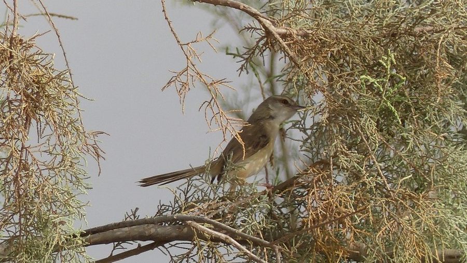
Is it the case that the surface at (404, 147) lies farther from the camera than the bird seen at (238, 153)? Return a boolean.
False
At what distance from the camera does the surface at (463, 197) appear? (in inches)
23.0 in
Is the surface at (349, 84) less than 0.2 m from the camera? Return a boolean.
False
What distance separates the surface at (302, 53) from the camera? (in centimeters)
59.4 cm
